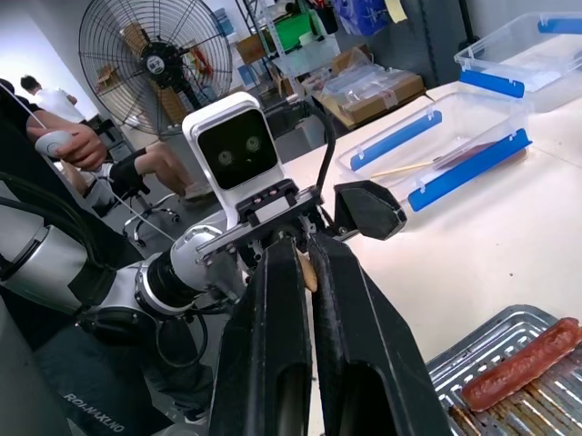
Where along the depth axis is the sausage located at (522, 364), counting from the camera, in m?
0.23
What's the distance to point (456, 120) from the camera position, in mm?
542
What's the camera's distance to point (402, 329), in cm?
7
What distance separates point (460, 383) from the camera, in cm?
25
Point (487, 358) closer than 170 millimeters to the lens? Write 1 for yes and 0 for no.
0
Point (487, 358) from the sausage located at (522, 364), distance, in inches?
1
